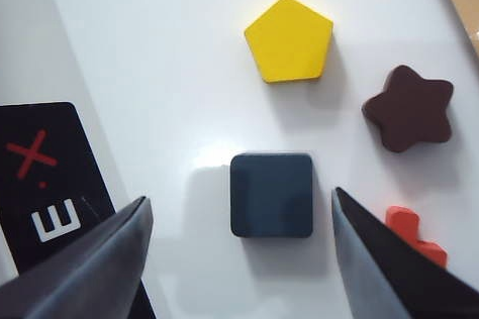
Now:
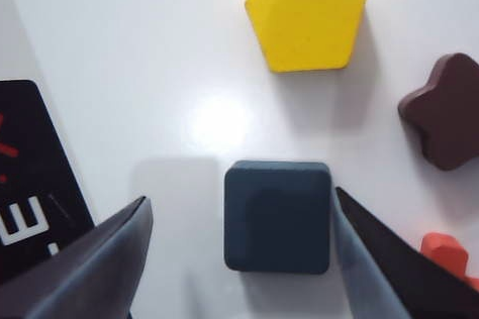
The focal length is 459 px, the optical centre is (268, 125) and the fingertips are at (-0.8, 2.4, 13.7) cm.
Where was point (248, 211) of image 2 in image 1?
[249, 190]
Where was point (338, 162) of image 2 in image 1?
[318, 151]
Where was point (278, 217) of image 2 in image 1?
[273, 192]
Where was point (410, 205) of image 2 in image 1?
[375, 183]
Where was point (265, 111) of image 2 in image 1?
[260, 113]
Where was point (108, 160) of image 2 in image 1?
[139, 157]
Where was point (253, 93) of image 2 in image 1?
[250, 99]
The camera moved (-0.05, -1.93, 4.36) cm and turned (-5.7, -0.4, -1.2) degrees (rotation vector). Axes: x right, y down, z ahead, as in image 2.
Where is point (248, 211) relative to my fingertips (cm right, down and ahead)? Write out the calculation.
In image 1: (249, 190)
Lens distortion: small
Without the rotation = (249, 190) rotated by (5.7, 0.4, 1.2) degrees = (251, 144)
Disparity in y = 144 - 211 = -67 px
Pixels from centre = 144 - 125 = 19 px
Depth = (focal length * move down - pixels from centre * move ahead) / disparity = (459 * (-1.93) - 19 * 4.36) / (-67) = (-885.87 - 82.84) / (-67) = -968.71 / (-67) = 14.5 cm
Right of the camera = (x - centre x) * depth / focal length = (248 - 268) * 14.5 / 459 = -0.6 cm
Down from the camera = (y - centre y) * depth / focal length = (211 - 125) * 14.5 / 459 = 2.7 cm
Offset = (right, down, depth) - fingertips = (-0.6, 2.7, 14.5) - (-0.8, 2.4, 13.7) = (0.2, 0.3, 0.8) cm
Between the fingers? maybe
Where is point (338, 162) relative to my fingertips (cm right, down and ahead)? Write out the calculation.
In image 1: (318, 151)
Lens distortion: small
Without the rotation = (318, 151) rotated by (5.7, 0.4, 1.2) degrees = (321, 106)
Disparity in y = 106 - 162 = -56 px
Pixels from centre = 106 - 125 = -19 px
Depth = (focal length * move down - pixels from centre * move ahead) / disparity = (459 * (-1.93) - (-19) * 4.36) / (-56) = (-885.87 - (-82.84)) / (-56) = -803.03 / (-56) = 14.3 cm
Right of the camera = (x - centre x) * depth / focal length = (338 - 268) * 14.3 / 459 = 2.2 cm
Down from the camera = (y - centre y) * depth / focal length = (162 - 125) * 14.3 / 459 = 1.2 cm
Offset = (right, down, depth) - fingertips = (2.2, 1.2, 14.3) - (-0.8, 2.4, 13.7) = (3.0, -1.2, 0.6) cm
Between the fingers? maybe
